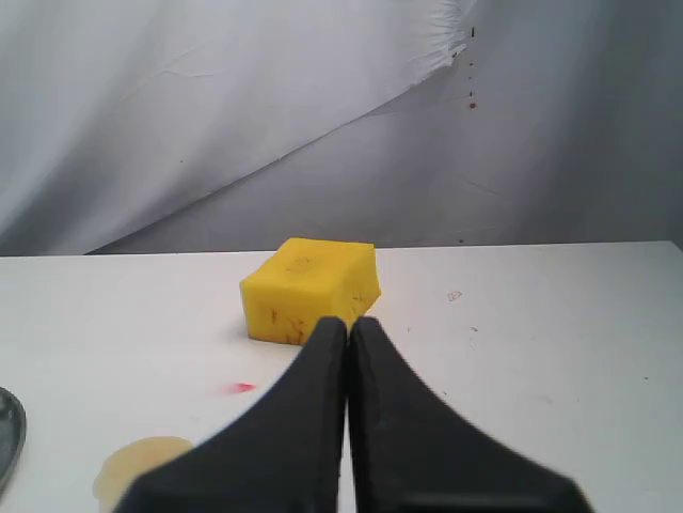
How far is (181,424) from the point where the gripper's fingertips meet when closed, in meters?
0.355

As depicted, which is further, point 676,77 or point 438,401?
point 676,77

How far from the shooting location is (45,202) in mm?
1077

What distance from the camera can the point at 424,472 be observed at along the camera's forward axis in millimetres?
58

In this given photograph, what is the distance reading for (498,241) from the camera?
1001mm

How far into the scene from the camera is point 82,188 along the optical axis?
106.0cm

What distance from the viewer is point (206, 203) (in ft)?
3.443

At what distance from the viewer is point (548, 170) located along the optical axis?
939 mm

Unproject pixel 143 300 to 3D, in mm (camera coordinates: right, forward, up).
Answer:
(-235, 632, -78)

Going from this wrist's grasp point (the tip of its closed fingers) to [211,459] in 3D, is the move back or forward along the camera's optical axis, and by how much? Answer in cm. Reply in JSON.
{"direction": "back", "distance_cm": 5.8}

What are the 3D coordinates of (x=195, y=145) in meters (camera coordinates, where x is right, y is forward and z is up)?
(-0.274, 1.003, 0.170)

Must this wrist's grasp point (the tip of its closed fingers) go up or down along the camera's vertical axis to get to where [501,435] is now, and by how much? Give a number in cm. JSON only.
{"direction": "down", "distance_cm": 11.5}

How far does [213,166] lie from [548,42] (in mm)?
626

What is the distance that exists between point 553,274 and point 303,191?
0.522m

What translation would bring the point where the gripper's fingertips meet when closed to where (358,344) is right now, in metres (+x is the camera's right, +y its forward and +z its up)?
(0.002, -0.018, 0.012)

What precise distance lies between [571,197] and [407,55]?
1.274 ft

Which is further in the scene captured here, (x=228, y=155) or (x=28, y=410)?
(x=228, y=155)

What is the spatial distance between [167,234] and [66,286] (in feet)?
1.357

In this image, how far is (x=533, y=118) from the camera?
0.908 m

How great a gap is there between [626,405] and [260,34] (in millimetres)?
774

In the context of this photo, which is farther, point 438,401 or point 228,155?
point 228,155

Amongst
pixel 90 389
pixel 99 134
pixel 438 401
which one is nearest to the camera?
pixel 438 401

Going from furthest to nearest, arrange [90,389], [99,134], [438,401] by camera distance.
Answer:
1. [99,134]
2. [90,389]
3. [438,401]

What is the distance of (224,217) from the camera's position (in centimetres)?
105.8

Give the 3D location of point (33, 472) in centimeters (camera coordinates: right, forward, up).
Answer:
(-22.6, 39.1, -17.5)

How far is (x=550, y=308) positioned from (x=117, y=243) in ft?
2.893

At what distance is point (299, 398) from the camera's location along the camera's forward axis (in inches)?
3.20
